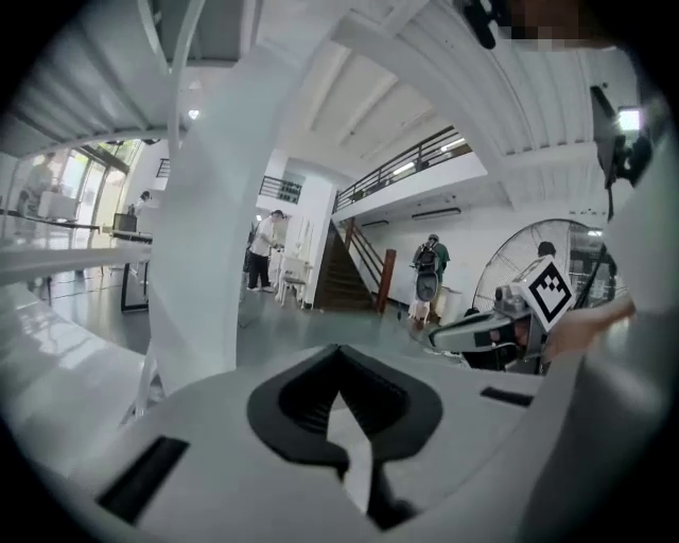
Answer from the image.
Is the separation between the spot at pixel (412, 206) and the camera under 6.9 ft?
nope
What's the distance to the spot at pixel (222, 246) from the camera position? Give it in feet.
1.1 ft
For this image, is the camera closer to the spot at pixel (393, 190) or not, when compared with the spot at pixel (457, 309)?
nope
